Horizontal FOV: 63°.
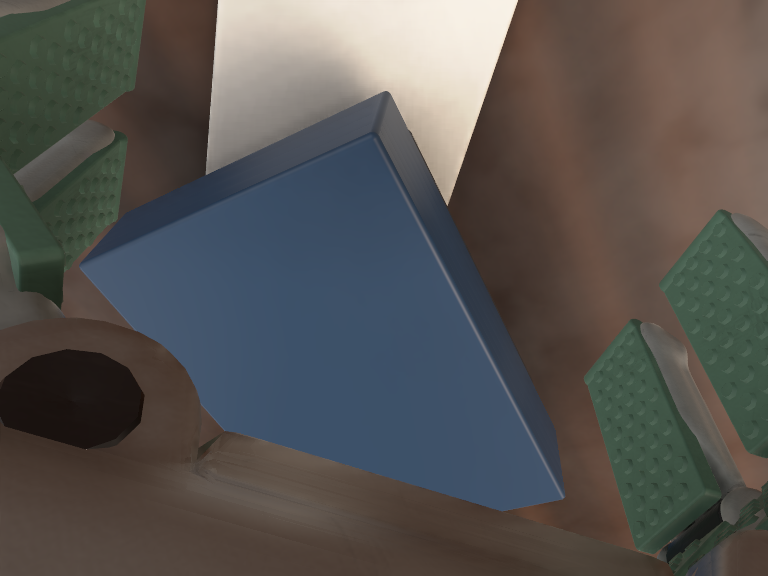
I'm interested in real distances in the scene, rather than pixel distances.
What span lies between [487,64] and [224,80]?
0.10 metres

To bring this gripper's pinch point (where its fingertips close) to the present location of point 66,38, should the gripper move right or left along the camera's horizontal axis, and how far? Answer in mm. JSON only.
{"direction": "left", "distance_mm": 48}

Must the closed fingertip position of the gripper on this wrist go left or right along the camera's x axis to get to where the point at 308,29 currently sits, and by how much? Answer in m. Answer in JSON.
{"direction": "left", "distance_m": 0.031}

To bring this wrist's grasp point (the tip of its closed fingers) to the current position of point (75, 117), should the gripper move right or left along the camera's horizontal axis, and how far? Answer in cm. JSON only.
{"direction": "left", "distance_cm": 5.2}

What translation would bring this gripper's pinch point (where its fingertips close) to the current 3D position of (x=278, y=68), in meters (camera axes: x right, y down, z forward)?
(-0.043, -0.065, 0.100)

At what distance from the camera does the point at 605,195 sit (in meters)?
0.25

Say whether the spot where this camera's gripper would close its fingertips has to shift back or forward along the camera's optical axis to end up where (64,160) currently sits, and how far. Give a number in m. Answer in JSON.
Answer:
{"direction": "back", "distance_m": 0.021}

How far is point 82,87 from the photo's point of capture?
0.310 feet

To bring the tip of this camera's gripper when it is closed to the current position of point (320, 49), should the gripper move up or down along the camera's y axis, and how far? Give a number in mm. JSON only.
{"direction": "up", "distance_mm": 70}

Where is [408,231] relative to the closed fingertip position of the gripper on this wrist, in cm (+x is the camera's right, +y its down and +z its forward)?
(0.3, -0.2, 6.8)

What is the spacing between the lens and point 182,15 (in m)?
0.22

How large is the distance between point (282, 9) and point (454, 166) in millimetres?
84

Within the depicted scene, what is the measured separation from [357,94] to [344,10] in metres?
0.03

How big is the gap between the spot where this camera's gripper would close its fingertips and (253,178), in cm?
8.8

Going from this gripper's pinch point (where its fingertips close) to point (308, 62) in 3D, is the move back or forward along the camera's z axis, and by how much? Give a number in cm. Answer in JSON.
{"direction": "forward", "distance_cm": 9.8}

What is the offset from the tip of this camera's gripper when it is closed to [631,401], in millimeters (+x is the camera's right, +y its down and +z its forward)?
(47, 39, 1)

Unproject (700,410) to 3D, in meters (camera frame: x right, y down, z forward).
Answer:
(0.061, 0.023, 0.119)

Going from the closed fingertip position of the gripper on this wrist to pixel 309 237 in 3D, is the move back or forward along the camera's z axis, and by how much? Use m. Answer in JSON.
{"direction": "forward", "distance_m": 0.074}

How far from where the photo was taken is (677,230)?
0.25 meters

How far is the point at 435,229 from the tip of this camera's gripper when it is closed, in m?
0.08
